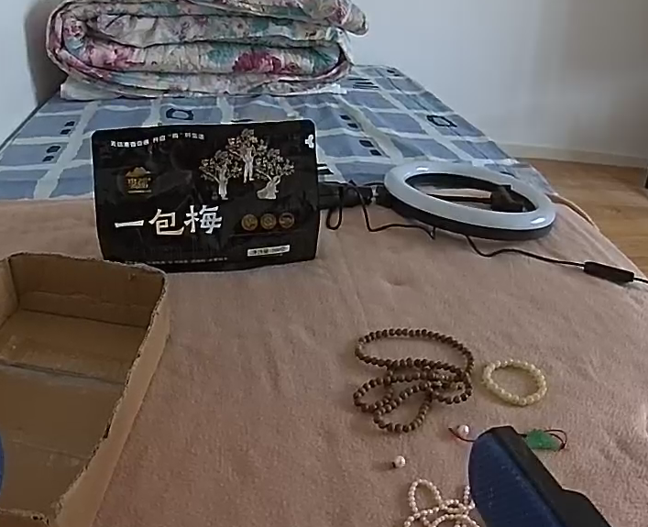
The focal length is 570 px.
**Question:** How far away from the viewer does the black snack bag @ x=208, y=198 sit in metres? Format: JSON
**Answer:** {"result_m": 0.58}

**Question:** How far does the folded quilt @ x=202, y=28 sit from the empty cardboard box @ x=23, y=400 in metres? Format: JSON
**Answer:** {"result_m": 1.04}

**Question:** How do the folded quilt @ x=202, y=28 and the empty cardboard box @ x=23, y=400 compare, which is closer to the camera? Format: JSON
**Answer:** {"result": "empty cardboard box"}

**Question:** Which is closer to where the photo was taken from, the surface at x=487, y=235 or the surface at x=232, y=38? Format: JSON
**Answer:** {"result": "surface at x=487, y=235"}

